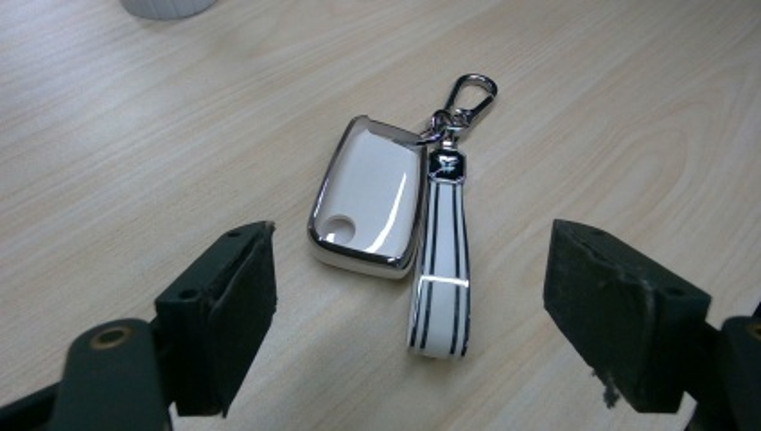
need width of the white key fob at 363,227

Close to 4.1 centimeters.

